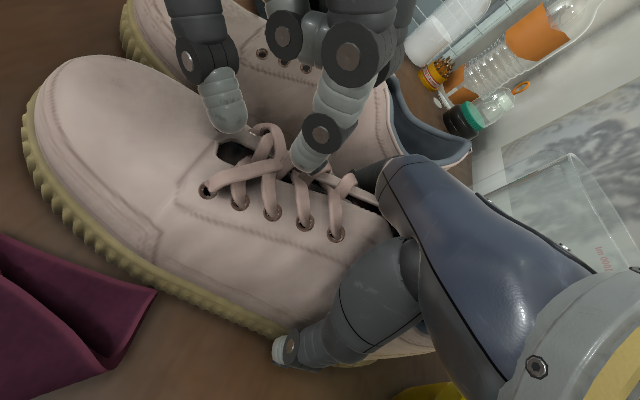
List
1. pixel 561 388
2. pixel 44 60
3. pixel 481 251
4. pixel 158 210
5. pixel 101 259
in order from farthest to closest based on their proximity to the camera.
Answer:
pixel 44 60, pixel 101 259, pixel 158 210, pixel 481 251, pixel 561 388

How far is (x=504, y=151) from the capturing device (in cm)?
47.1

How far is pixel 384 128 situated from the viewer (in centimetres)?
18.5

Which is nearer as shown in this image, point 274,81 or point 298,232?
point 298,232

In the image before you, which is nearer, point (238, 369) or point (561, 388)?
point (561, 388)

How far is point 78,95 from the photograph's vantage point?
0.115 m

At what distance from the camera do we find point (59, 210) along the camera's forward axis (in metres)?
0.131

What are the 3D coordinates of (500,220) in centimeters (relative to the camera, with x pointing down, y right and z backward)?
(0.6, 5.3, -8.5)

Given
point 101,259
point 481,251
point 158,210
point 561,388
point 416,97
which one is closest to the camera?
point 561,388

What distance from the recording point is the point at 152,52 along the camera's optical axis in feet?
0.574

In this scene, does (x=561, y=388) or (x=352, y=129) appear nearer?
(x=561, y=388)

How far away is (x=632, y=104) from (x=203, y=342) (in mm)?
515

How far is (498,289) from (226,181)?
0.308 feet

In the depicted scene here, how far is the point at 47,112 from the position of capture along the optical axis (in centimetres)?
11.4

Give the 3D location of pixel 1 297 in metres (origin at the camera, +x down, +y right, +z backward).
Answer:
(0.034, -0.110, -0.100)

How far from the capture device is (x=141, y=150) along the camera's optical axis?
11.8 centimetres

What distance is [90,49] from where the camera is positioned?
179 millimetres

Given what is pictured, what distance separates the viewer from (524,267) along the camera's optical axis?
68mm

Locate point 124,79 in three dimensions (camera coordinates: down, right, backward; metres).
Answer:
(-0.053, -0.085, -0.127)

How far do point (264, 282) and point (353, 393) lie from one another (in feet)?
0.393

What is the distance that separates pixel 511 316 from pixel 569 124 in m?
0.475

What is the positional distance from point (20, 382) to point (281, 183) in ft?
0.356

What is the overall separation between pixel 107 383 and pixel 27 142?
108 mm
